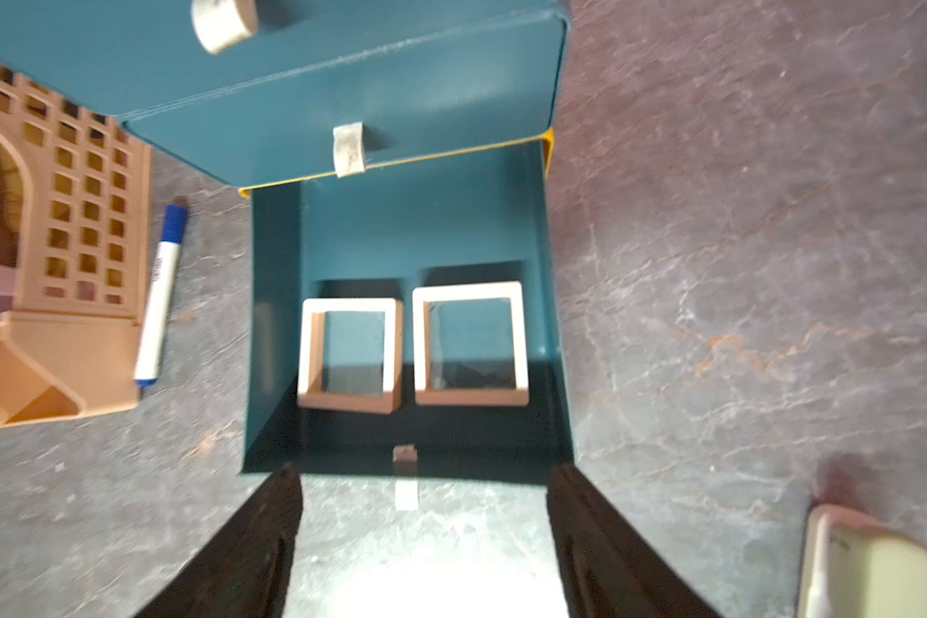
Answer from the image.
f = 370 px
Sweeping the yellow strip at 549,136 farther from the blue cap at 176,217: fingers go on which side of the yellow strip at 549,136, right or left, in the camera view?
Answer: Left.
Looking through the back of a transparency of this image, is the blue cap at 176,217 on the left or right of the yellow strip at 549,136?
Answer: Right.
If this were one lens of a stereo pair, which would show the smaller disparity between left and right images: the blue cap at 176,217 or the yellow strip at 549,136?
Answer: The blue cap.
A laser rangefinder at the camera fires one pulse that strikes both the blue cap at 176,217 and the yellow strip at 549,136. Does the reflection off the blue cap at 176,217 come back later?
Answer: Yes.
